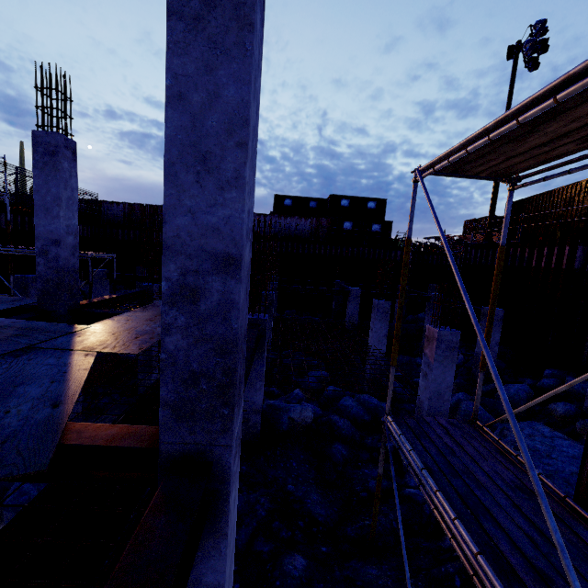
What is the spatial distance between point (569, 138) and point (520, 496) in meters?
3.97

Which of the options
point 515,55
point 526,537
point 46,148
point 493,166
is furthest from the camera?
point 515,55

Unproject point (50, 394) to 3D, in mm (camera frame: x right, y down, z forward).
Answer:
(-2709, 1121, 3277)

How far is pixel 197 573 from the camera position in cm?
259

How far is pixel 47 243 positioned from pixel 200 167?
7.11 metres

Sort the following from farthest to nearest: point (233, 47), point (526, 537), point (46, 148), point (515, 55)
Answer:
point (515, 55), point (46, 148), point (526, 537), point (233, 47)

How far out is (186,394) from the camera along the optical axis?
2.38m

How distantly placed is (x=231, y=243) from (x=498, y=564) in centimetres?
361

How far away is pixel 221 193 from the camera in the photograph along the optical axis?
7.18 ft

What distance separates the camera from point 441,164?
3.68 metres

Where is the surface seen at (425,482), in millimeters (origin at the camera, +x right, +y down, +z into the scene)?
(1590, 2277, 3545)

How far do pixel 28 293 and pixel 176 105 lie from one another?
46.5 feet

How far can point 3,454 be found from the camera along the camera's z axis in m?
2.33

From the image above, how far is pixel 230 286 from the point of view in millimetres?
2277

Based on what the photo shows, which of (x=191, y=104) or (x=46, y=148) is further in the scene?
(x=46, y=148)

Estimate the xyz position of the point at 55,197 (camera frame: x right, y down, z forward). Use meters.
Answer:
(-5.58, -2.25, 6.88)

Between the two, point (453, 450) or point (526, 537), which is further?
point (453, 450)

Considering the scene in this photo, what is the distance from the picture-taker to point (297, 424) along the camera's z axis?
8438 millimetres

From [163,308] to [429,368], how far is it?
7.51m

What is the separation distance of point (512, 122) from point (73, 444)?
469 cm

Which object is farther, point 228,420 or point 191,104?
point 228,420

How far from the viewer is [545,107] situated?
7.28 feet

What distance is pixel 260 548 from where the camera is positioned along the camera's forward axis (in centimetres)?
528
